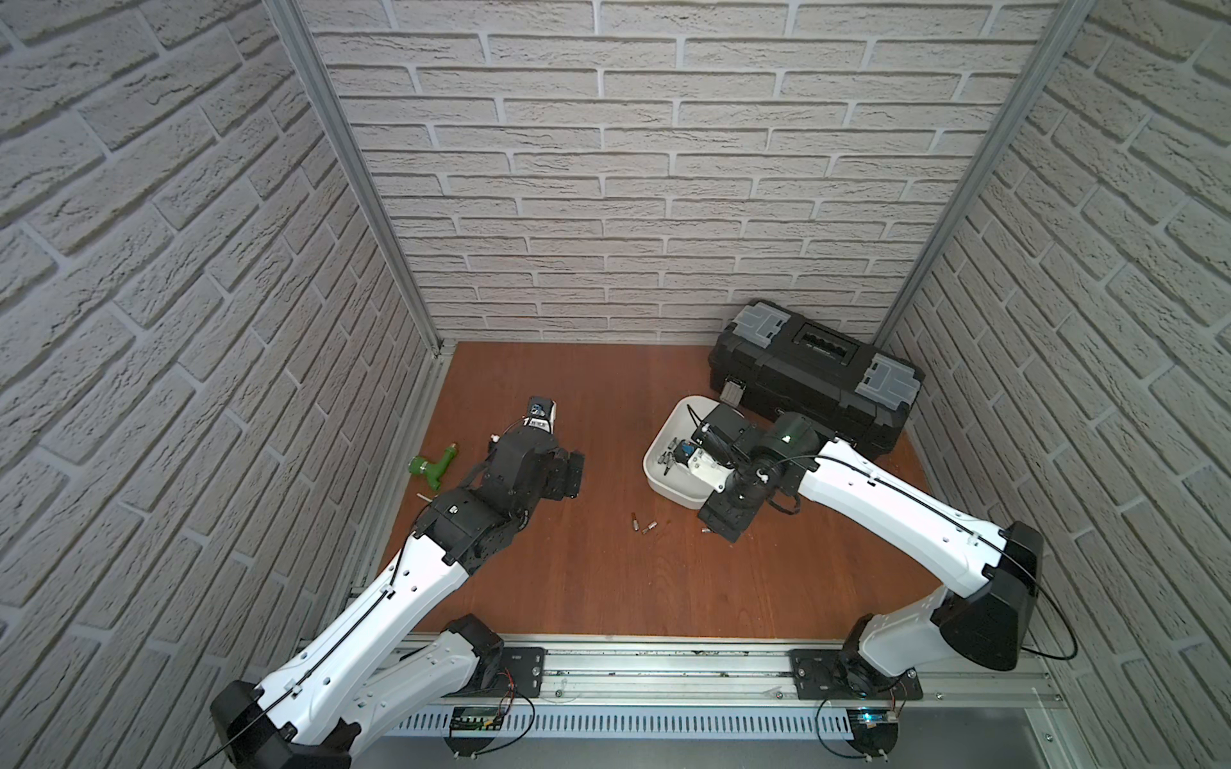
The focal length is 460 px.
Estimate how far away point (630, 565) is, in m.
0.87
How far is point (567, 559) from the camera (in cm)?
87.4
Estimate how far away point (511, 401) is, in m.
1.11
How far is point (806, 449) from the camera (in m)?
0.51
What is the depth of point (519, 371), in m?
1.17
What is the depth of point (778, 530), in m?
0.91
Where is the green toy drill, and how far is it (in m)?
(433, 470), 0.971 m
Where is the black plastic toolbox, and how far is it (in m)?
(870, 395), 0.901 m
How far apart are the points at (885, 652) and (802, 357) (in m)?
0.55
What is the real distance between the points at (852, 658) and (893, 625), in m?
0.12
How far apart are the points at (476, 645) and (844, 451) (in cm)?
54.7
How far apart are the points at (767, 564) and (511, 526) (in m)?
0.56
